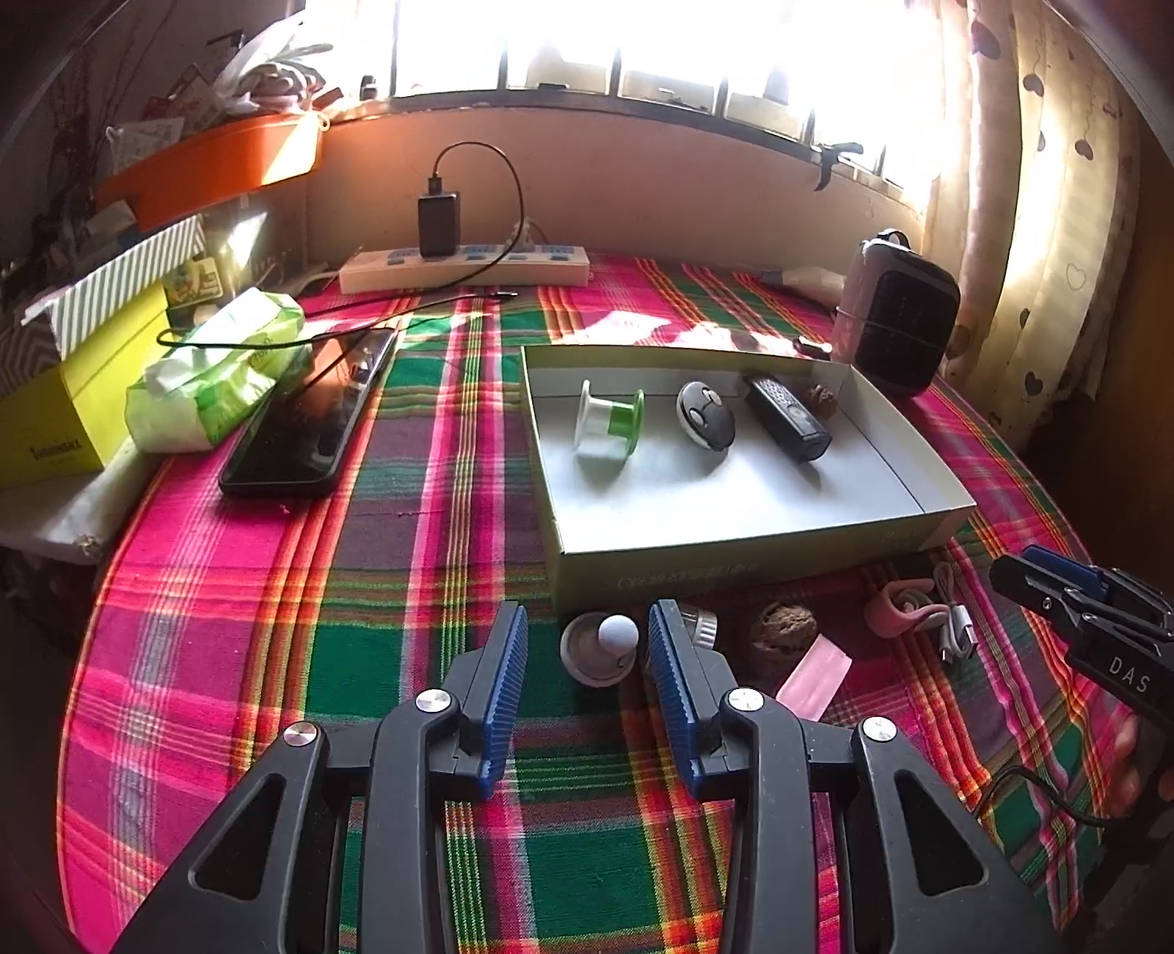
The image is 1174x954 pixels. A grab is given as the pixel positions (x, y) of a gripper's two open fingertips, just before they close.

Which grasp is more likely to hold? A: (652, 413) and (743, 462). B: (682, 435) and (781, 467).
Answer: A

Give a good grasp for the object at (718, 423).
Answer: [[652, 417], [749, 450]]

